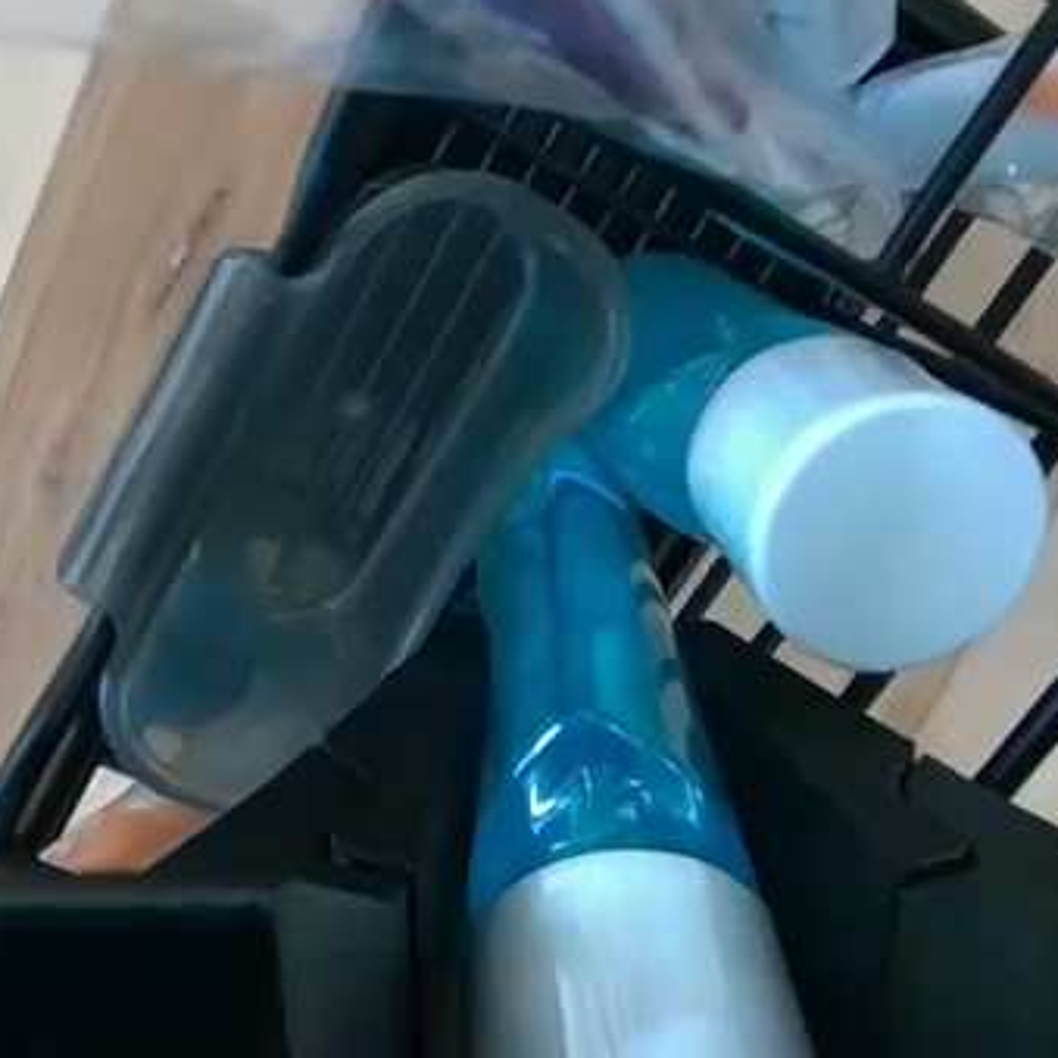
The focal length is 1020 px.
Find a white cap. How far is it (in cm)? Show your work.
Pixel: (866, 482)
Opposite edges: (706, 412), (1013, 599)
Span in the image = √((1013 - 706)² + (599 - 412)²) = 359 px
True span ≈ 2.8 cm
Depth = focal length × true span / span in the image = 1020 × 2.8 / 359 = 8.0 cm
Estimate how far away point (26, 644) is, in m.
0.184
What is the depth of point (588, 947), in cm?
6.3
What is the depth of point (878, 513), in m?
0.073
